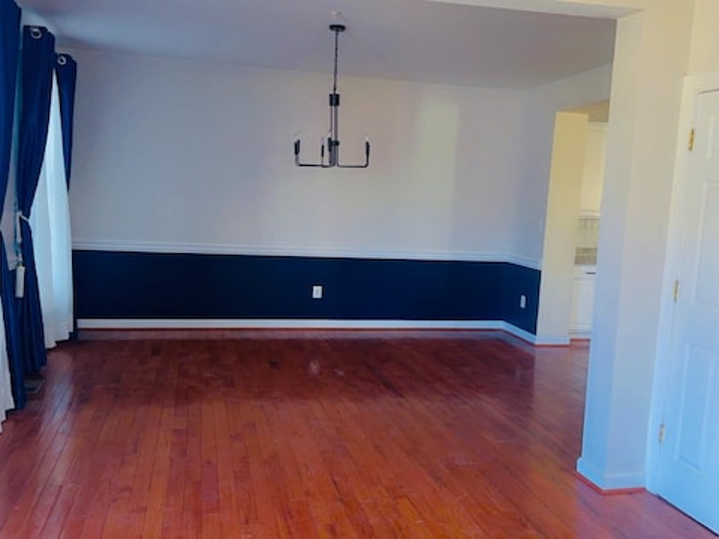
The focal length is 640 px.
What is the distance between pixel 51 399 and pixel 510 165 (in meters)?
4.77

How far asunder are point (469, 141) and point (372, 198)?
1.18m

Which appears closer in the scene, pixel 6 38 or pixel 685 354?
pixel 685 354

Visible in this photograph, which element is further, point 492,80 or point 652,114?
point 492,80

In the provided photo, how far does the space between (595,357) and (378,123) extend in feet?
12.4

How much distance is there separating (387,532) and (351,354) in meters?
2.98

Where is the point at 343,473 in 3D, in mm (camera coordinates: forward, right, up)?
(3215, -79, -1031)

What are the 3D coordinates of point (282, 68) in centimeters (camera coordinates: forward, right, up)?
(594, -72, 188)

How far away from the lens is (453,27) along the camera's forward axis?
13.9 ft

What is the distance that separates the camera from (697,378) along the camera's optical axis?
2.94m

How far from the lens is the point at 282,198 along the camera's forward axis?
6193 millimetres

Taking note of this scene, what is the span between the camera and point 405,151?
6.43m

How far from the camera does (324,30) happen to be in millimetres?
4497

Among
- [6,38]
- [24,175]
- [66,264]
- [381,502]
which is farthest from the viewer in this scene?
[66,264]

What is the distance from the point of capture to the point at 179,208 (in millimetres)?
5994

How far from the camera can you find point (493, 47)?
4.71 m

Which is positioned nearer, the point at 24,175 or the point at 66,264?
the point at 24,175

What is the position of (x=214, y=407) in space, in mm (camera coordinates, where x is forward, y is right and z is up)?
(4082, -922, -884)

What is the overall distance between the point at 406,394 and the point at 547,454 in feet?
4.01

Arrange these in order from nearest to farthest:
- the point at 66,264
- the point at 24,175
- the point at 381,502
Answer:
the point at 381,502
the point at 24,175
the point at 66,264

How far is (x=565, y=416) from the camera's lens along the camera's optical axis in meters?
4.24

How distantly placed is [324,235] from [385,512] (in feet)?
12.5

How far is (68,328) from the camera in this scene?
5558 mm
